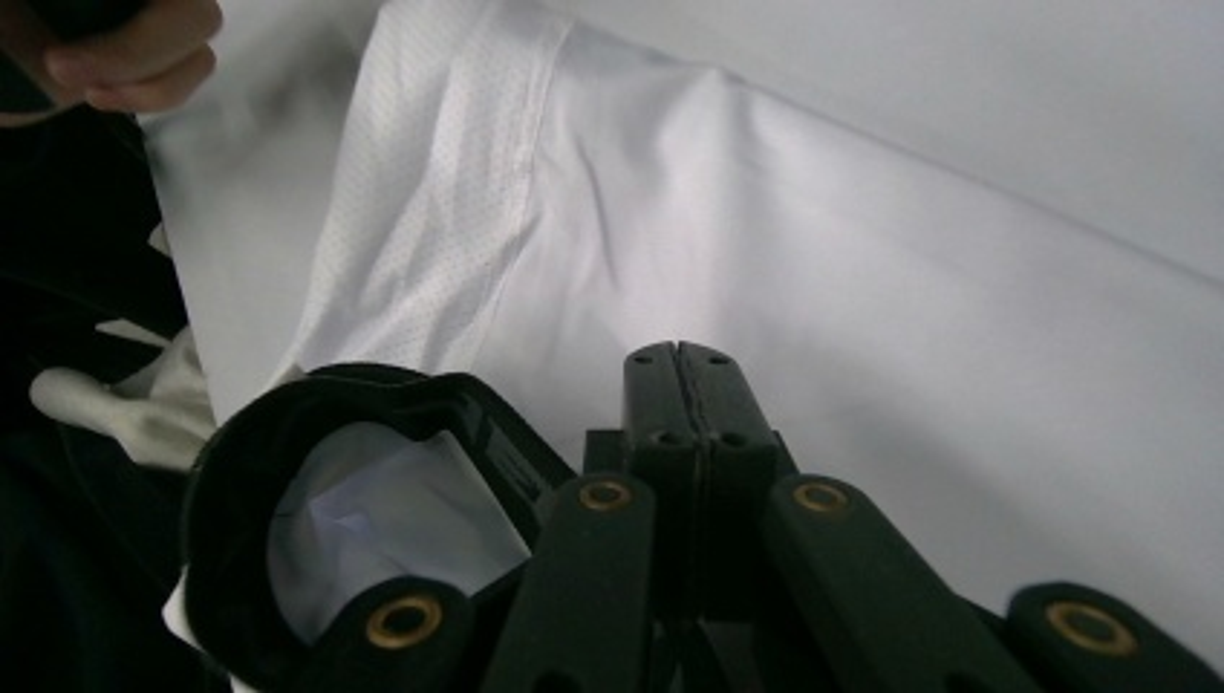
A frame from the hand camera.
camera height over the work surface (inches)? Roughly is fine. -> It's 5 in up.
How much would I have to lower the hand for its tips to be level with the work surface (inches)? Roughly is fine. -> I'd estimate 1 in.
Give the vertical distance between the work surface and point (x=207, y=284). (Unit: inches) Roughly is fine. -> Its height is 0 in.
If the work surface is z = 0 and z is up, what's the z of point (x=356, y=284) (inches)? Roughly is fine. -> Its height is 1 in.
